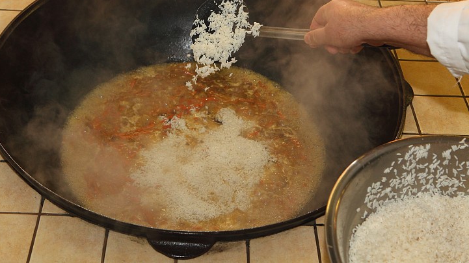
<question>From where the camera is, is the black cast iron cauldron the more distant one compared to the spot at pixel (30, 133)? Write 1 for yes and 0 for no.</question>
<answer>1</answer>
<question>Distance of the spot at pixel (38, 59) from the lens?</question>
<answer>~130 cm</answer>
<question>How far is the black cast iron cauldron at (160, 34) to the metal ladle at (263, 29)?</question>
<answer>~25 cm</answer>
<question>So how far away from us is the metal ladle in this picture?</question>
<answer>~126 cm</answer>
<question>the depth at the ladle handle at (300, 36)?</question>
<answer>~120 cm</answer>
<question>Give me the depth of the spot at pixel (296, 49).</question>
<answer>~138 cm</answer>
